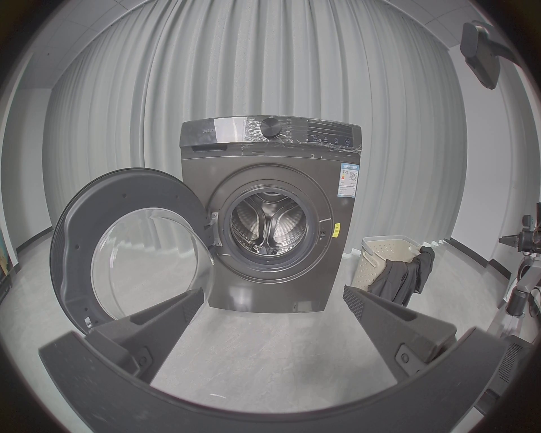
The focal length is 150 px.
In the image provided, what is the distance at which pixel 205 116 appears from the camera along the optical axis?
807 mm

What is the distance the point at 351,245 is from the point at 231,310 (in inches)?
40.41

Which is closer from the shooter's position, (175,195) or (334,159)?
(175,195)

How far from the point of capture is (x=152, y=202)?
0.871ft

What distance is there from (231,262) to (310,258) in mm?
310

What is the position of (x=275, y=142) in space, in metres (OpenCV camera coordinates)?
(0.015, -0.214, 0.393)

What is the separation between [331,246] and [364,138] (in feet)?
2.860

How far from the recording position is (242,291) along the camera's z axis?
0.599m

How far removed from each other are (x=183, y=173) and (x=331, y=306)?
0.930 m

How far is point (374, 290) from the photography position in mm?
528

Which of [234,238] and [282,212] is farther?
[282,212]

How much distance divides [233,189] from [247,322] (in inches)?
24.41

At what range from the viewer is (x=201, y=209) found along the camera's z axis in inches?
16.21

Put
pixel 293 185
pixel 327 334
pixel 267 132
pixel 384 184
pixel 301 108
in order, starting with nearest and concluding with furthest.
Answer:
pixel 267 132, pixel 293 185, pixel 327 334, pixel 301 108, pixel 384 184

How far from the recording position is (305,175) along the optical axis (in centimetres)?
43.8

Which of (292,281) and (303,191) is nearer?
(303,191)

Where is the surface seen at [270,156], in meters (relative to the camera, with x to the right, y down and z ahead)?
(0.000, -0.179, 0.415)

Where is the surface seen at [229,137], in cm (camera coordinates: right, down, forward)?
(-12.1, -23.4, 39.1)

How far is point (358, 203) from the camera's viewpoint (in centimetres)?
101.1

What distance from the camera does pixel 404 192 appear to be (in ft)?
3.340

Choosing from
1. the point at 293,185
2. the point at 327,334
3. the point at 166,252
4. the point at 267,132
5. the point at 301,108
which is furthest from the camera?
the point at 301,108

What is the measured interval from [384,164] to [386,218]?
18.45 inches

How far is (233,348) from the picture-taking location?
480 millimetres
